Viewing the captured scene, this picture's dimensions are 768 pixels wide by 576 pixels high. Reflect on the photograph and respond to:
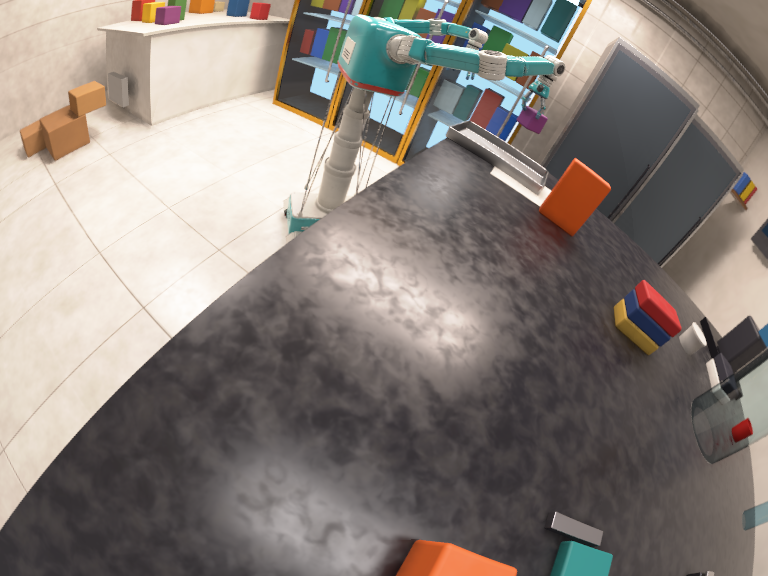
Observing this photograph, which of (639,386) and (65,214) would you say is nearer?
(639,386)

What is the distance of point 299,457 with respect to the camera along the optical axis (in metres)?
0.35

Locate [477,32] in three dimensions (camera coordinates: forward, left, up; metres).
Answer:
(1.080, -0.421, 1.149)

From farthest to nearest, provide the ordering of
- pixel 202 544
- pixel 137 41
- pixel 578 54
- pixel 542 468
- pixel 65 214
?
pixel 578 54 → pixel 137 41 → pixel 65 214 → pixel 542 468 → pixel 202 544

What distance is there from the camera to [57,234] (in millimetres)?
1269

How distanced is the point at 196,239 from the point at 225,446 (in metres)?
1.67

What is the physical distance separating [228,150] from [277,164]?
1.541 ft

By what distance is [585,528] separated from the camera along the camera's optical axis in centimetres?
35.3

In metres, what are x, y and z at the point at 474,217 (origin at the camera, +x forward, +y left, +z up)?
(0.839, -0.247, 0.193)

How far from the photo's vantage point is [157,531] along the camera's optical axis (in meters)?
0.23

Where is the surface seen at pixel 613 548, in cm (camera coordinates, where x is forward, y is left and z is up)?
(34.6, -43.0, -48.8)

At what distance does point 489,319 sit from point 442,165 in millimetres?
603

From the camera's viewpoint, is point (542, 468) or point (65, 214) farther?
point (65, 214)

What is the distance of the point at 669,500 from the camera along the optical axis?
1.424 ft

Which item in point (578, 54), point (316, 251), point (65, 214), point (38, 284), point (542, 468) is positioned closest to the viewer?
point (542, 468)

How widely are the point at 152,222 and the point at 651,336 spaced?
2.46 meters

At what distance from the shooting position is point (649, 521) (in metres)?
0.39

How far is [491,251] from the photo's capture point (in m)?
0.76

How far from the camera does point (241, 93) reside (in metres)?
2.99

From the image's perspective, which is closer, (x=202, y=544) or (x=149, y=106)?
(x=202, y=544)

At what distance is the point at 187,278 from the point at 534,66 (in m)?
1.82

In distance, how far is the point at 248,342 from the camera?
0.42 meters

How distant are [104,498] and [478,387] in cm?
57.2
